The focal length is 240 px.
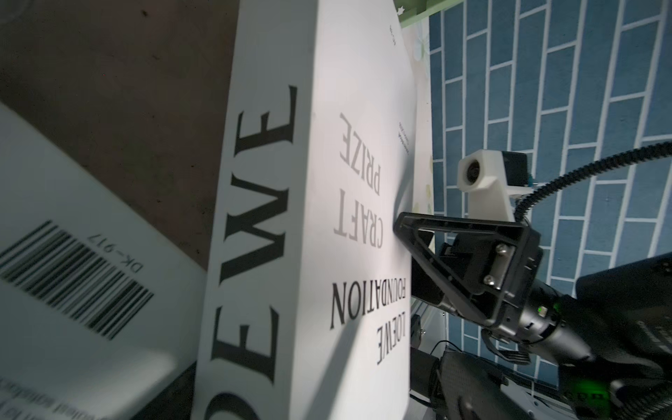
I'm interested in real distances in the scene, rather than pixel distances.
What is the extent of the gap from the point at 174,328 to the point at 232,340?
4.2 cm

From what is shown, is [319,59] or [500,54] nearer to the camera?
[319,59]

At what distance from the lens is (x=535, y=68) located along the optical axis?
42.7 centimetres

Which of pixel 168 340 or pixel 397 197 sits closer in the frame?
pixel 168 340

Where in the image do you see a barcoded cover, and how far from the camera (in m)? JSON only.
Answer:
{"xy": [72, 291], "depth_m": 0.078}

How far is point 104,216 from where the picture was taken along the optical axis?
85 mm

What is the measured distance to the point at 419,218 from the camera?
0.162 m

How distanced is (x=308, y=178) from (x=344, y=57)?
5.3 cm

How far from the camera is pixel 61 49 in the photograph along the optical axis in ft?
0.361

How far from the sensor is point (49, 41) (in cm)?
10.7

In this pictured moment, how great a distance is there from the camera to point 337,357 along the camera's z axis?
8.5 cm

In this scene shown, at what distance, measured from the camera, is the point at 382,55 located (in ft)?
0.438

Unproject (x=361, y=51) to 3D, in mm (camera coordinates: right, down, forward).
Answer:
(15, -75, 106)

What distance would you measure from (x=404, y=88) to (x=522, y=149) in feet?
1.461

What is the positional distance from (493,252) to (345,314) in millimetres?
113

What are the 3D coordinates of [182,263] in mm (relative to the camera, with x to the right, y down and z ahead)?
(-61, 13, 99)

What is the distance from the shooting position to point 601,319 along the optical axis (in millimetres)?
159

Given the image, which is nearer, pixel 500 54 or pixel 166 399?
pixel 166 399
